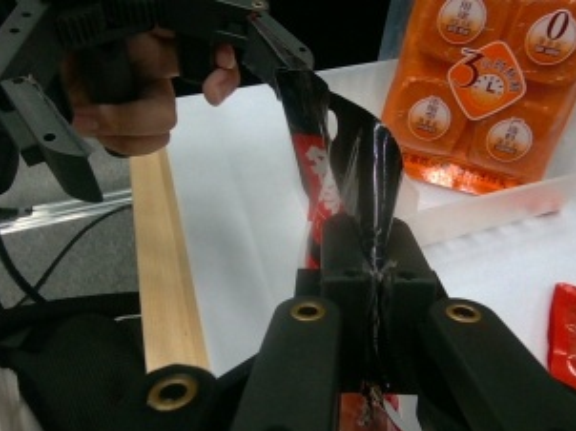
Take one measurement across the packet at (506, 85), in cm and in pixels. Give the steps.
Physical span ≈ 14.4 cm
Edge pixels: (400, 55), (573, 104)
Span in pixels = √((573 - 400)² + (104 - 55)²) = 180 px
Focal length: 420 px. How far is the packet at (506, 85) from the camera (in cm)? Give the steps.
Distance = focal length · physical span / span in pixels = 420 · 14.4 / 180 = 33.6 cm
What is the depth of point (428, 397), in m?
0.075
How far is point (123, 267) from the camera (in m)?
1.140
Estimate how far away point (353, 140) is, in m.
0.098
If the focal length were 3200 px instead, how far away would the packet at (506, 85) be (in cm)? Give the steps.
Distance = focal length · physical span / span in pixels = 3200 · 14.4 / 180 = 256.0 cm
